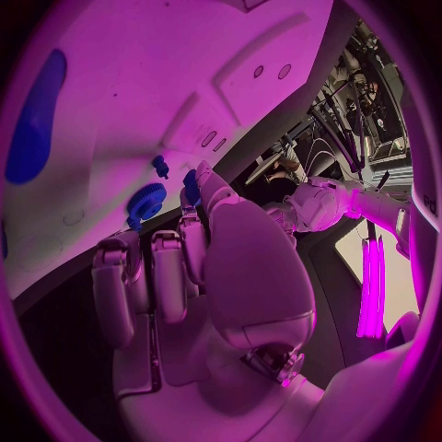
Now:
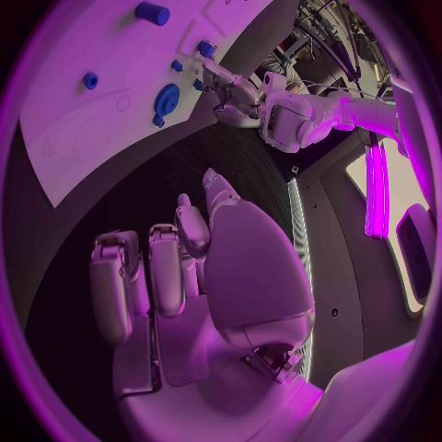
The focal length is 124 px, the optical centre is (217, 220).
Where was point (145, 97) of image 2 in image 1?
[109, 203]
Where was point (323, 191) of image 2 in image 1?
[312, 269]
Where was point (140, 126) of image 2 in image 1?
[108, 228]
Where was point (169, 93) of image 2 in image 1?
[149, 198]
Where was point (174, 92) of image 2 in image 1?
[156, 197]
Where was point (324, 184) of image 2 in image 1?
[313, 261]
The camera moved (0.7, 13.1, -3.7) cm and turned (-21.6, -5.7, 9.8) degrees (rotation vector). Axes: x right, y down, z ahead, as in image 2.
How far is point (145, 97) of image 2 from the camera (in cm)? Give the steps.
Same point in image 1: (109, 203)
Lens distortion: too large to triangulate
Depth by eye ≈ 14.9 cm
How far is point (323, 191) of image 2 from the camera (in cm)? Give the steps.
Same point in image 1: (312, 269)
Lens distortion: too large to triangulate
Depth by eye ≈ 159.8 cm
